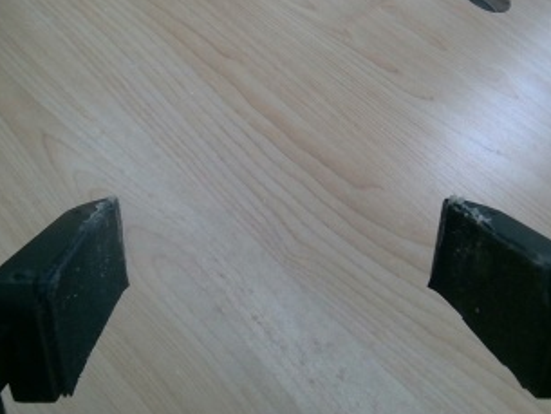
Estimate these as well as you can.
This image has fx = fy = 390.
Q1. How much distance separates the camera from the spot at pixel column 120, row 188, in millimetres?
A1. 234

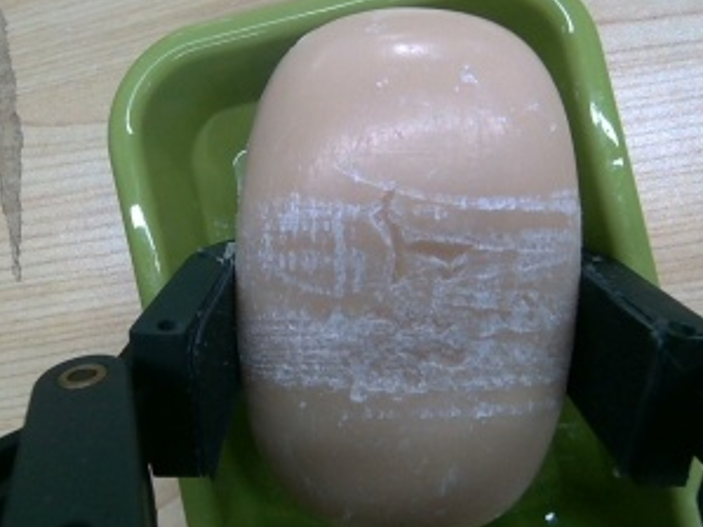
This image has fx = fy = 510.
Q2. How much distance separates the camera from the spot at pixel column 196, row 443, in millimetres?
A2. 69

